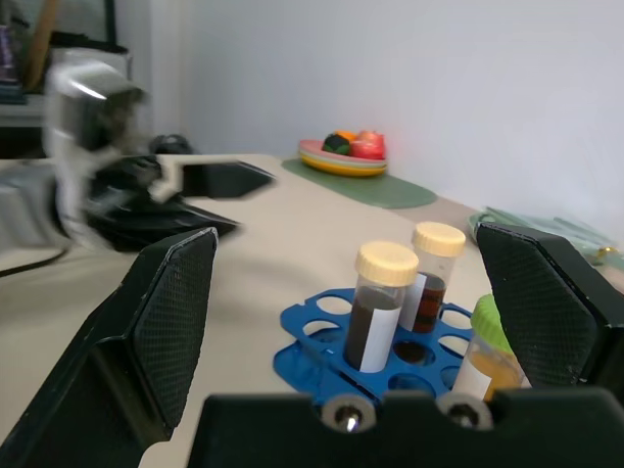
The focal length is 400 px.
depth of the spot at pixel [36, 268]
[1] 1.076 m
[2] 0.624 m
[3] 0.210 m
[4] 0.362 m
4

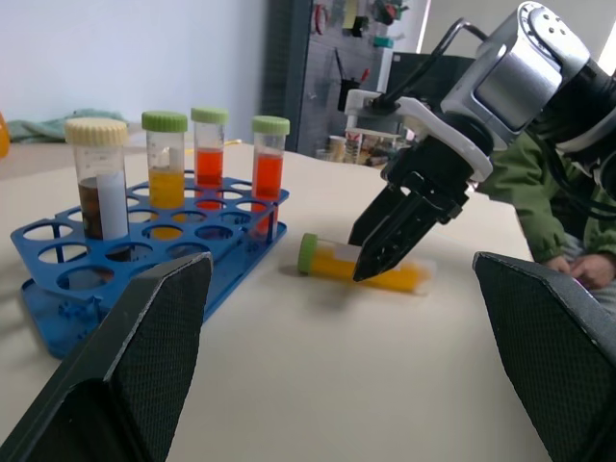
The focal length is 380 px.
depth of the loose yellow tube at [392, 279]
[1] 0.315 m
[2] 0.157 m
1

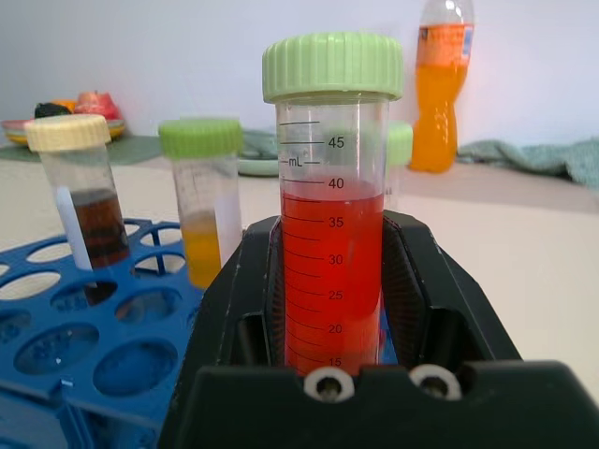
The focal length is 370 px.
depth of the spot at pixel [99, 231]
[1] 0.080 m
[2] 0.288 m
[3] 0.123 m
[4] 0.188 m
4

